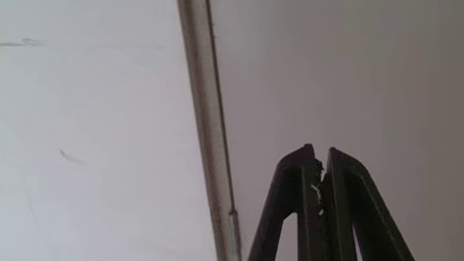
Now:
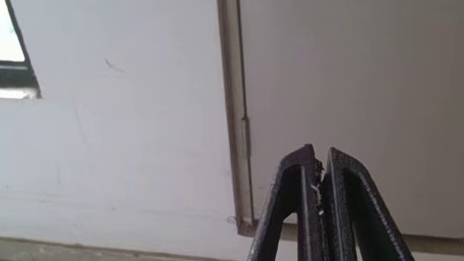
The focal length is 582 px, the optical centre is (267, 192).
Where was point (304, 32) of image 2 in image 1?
[301, 115]
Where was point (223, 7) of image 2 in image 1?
[199, 89]
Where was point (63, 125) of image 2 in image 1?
[17, 219]
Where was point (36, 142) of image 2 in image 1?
out of view
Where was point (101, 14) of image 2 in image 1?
[49, 100]
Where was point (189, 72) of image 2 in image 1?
[161, 164]
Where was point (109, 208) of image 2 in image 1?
out of view
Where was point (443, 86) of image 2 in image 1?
out of view
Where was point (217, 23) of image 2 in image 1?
[193, 109]
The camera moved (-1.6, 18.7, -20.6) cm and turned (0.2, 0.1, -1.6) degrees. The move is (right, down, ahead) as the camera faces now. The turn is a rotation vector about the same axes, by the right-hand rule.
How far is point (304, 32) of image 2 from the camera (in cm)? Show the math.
Match in image 1: (301, 115)
Lens distortion: small
With the camera's turn undone = (301, 115) rotated by (-0.2, -0.1, 1.6) degrees = (302, 118)
Shift in y = 118 - 32 = 86 px
Pixels from centre = 118 - 192 = -74 px
Depth = (focal length × move down - pixels from centre × move ahead) / shift = (582 × 18.7 - (-74) × (-20.6)) / 86 = (10883.4 - 1524.4) / 86 = 9359 / 86 = 108.8 cm
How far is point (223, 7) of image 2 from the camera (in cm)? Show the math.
Match in image 1: (199, 89)
Lens distortion: small
With the camera's turn undone = (199, 89) rotated by (-0.2, -0.1, 1.6) degrees = (201, 89)
Shift in y = 89 - 7 = 82 px
Pixels from centre = 89 - 192 = -103 px
Depth = (focal length × move down - pixels from centre × move ahead) / shift = (582 × 18.7 - (-103) × (-20.6)) / 82 = (10883.4 - 2121.8) / 82 = 8761.6 / 82 = 106.8 cm
